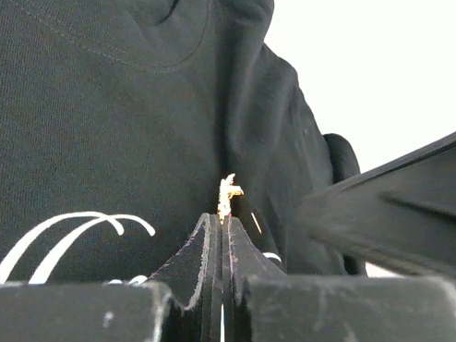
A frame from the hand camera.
Query: how far ahead along the gripper direction is the black garment at (108, 85)
Answer in inches. Tell me briefly.
Result: Around 1.5 in to go.
Query: Tell me the sideways offset of the black garment at (108, 85) relative to the end effector. Answer in inches. Tell me briefly.
Result: Looks like 1.7 in to the left.
